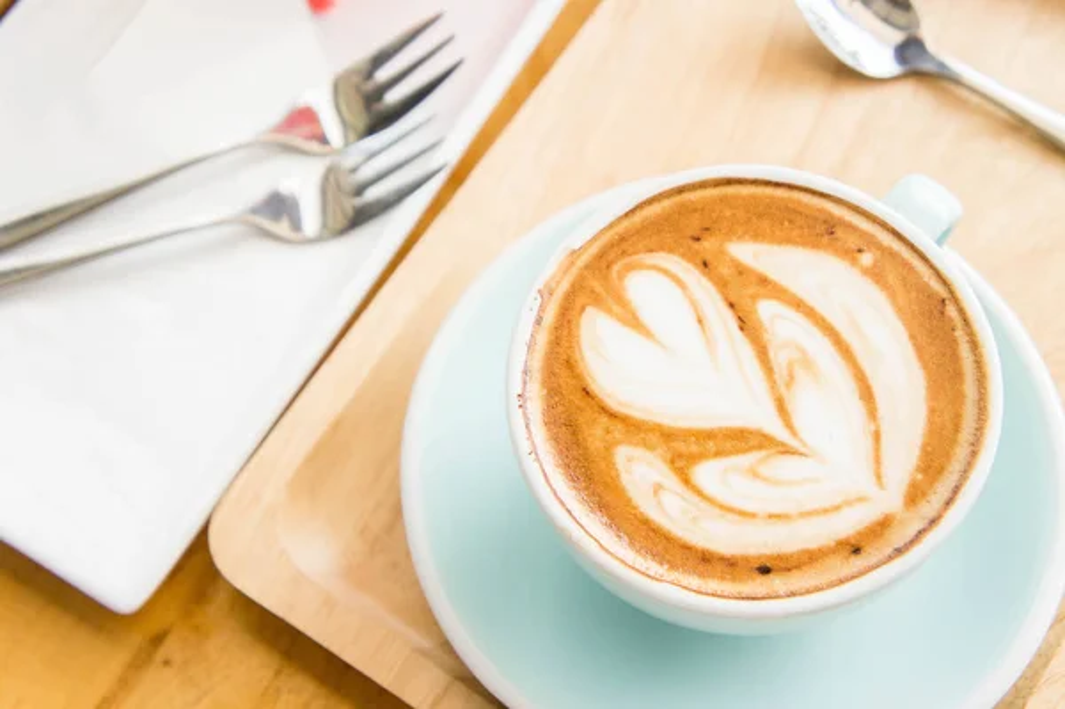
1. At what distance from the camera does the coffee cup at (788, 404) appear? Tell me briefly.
The z-distance from the camera to the coffee cup at (788, 404) is 12.9 inches.
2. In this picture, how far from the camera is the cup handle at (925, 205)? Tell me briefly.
The z-distance from the camera to the cup handle at (925, 205) is 13.7 inches.
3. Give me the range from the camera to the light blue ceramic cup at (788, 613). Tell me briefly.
The light blue ceramic cup at (788, 613) appears at a camera distance of 11.9 inches.
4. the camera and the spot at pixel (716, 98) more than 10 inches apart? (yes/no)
Yes
